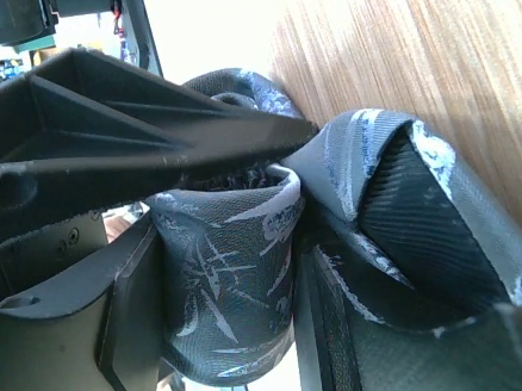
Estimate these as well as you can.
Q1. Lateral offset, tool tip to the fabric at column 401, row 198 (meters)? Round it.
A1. Right 0.03 meters.

